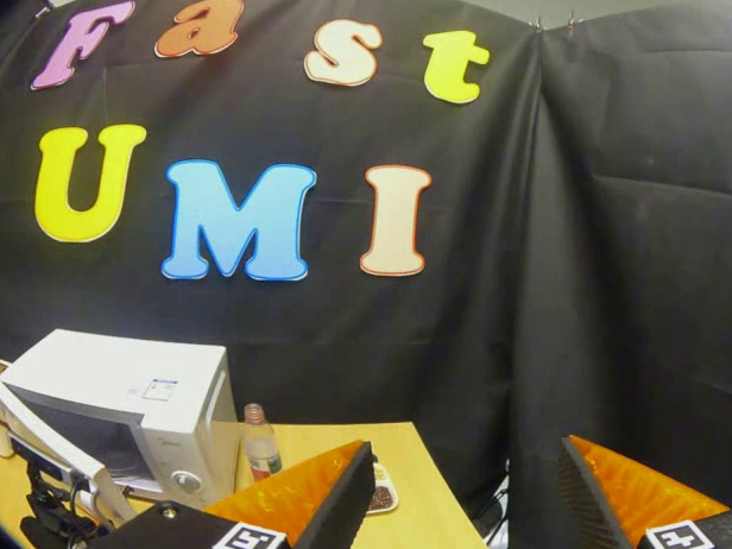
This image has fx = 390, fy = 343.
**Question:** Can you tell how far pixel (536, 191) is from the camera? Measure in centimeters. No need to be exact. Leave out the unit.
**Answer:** 85

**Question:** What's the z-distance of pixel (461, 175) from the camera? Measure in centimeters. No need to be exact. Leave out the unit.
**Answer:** 92

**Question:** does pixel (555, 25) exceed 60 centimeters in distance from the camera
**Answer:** Yes

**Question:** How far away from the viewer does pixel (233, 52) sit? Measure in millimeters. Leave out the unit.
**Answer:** 742

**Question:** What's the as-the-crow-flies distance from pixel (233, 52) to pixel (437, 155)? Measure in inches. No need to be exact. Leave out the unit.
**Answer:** 24

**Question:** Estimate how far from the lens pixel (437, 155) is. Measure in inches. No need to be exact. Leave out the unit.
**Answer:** 36

